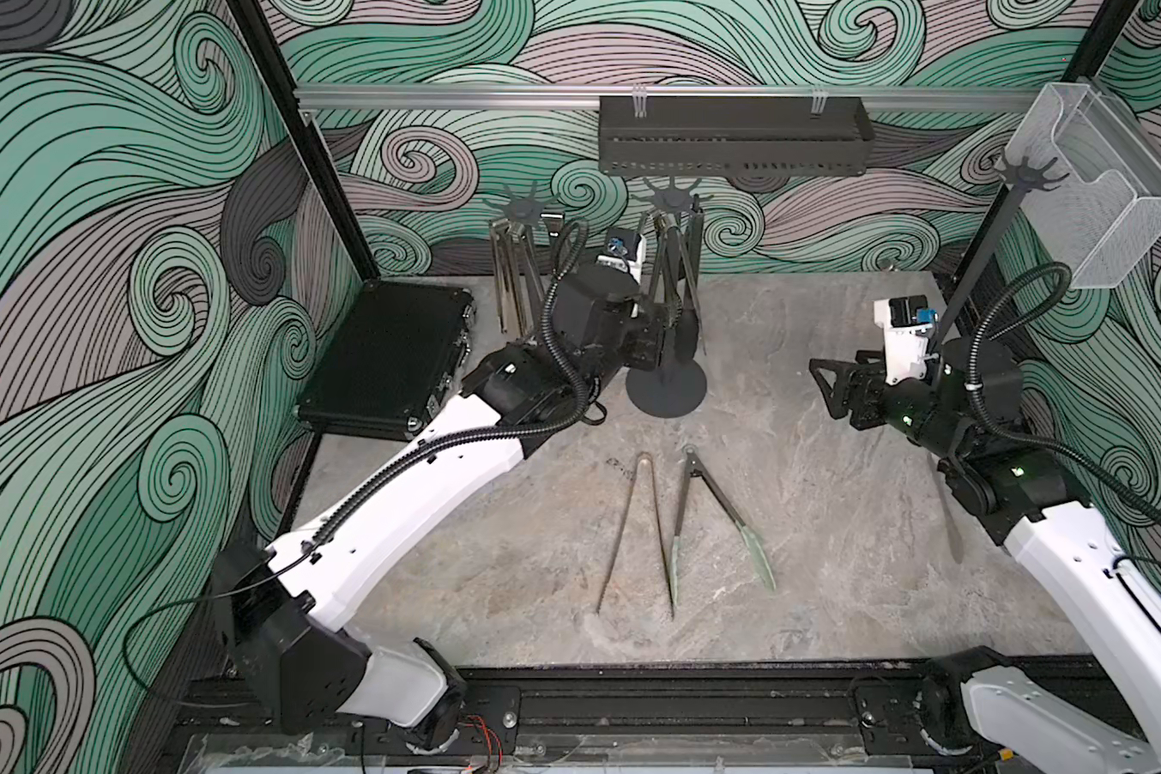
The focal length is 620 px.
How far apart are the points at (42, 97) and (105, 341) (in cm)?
24.2
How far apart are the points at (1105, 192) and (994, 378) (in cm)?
43.6
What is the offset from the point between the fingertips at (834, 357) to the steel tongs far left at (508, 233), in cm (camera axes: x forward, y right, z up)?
-2.7, -39.2, 14.6
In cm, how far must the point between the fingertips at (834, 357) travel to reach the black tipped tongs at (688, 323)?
20.4
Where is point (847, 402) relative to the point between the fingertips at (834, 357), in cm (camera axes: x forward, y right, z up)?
-8.0, -1.1, -4.6
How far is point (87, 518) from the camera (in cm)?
63.9
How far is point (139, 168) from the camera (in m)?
0.71
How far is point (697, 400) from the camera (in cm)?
105.4
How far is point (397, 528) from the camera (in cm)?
43.6
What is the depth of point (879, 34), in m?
0.92
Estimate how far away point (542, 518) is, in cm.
92.4
